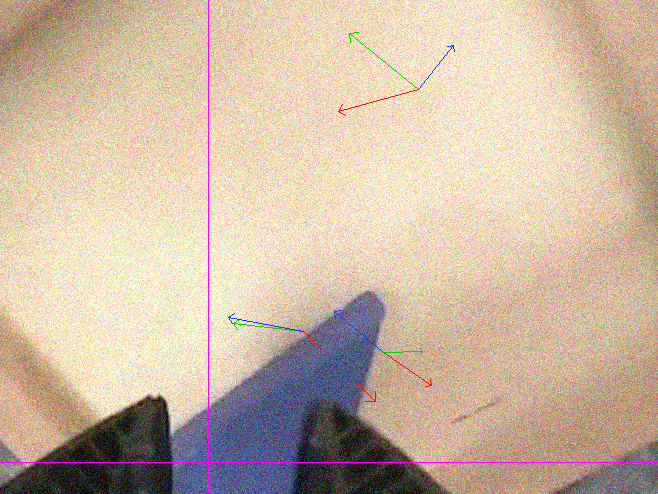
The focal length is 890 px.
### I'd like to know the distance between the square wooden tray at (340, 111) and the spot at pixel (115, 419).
5.9 cm.

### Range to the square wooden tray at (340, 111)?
14.1 cm.

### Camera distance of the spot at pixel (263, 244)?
14.7 cm.

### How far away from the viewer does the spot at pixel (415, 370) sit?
15.8 cm.

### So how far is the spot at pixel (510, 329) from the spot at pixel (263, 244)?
4.6 cm.

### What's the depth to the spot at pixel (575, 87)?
14.0 cm.

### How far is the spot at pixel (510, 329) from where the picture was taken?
15.7 cm.

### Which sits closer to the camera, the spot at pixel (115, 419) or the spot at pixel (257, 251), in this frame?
The spot at pixel (115, 419).

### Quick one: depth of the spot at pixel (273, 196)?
14.5 cm.

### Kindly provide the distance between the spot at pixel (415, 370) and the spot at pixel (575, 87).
5.4 cm.

